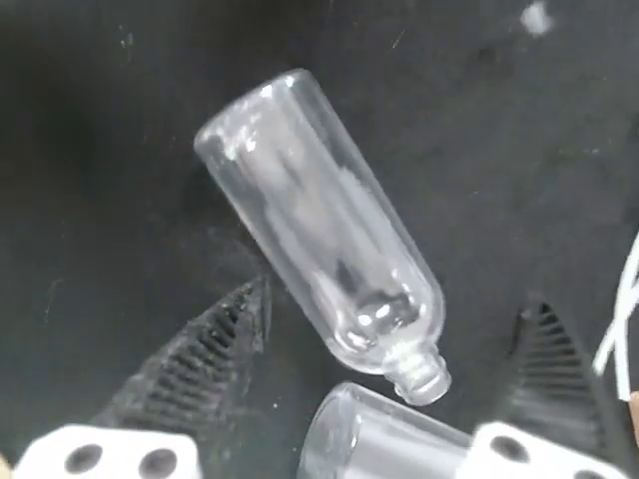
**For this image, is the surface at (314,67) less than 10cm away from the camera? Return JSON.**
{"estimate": false}

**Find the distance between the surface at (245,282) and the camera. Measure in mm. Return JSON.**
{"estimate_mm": 159}

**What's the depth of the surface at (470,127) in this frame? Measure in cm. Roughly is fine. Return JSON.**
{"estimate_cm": 16}

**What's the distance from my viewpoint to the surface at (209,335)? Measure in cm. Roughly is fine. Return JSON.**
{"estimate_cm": 10}

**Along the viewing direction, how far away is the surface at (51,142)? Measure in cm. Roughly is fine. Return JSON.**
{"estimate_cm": 15}

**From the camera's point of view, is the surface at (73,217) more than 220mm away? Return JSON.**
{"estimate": false}

